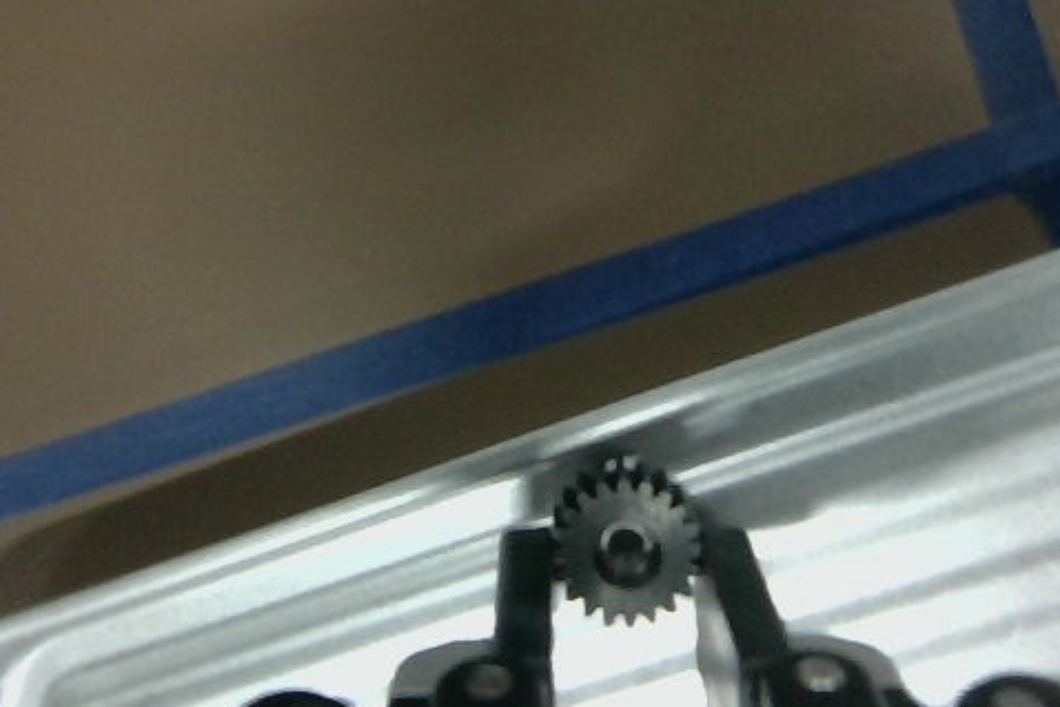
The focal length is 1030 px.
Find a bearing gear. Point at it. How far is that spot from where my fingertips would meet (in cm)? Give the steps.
Where the fingertips would meet: at (623, 597), depth ~ 16.0 cm
Bearing gear: at (624, 524), depth ~ 14.7 cm
Forward = object depth - fingertip depth = 14.7 - 16.0 = -1.3 cm
Right of the fingertips ~ -0.1 cm
Down from the fingertips ~ -1.5 cm
Distance = sqrt(forward**2 + right**2 + down**2) = sqrt((-1.3)**2 + (-0.1)**2 + (-1.5)**2) = 2.0 cm
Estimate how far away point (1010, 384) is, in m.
0.151
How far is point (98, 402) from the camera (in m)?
0.171
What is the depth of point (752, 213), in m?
0.155
